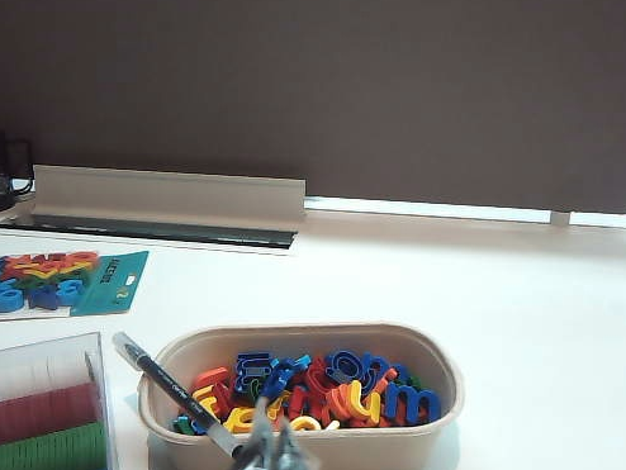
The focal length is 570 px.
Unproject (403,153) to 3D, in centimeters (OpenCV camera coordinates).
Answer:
(11.3, -10.1, 71.4)

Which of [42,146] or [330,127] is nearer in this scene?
[330,127]

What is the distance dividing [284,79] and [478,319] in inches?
14.76

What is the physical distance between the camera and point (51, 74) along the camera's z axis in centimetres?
75.2

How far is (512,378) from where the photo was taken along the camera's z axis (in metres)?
0.431

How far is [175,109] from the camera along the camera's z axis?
0.742 m

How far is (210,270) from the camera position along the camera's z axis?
60.3 cm

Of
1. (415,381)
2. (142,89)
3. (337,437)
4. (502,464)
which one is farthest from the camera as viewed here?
(142,89)

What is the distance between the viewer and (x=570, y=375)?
1.423 feet

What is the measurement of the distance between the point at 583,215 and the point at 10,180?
758mm

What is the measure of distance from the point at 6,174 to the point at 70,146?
0.087 m

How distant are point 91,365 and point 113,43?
0.479 metres

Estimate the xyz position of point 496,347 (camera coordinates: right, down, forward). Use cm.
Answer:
(14.8, 9.1, 46.7)

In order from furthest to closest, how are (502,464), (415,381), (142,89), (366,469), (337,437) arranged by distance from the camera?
1. (142,89)
2. (415,381)
3. (502,464)
4. (366,469)
5. (337,437)

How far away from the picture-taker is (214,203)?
2.441 ft

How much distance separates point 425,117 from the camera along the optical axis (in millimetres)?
689

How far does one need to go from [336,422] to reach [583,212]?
505mm

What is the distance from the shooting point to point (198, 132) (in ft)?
2.460

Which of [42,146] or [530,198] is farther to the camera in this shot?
[42,146]

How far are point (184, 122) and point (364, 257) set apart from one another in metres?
0.305

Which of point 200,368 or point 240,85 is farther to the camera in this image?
point 240,85

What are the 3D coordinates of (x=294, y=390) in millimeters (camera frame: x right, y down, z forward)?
(-12, 99, 370)

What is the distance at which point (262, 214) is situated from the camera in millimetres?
736
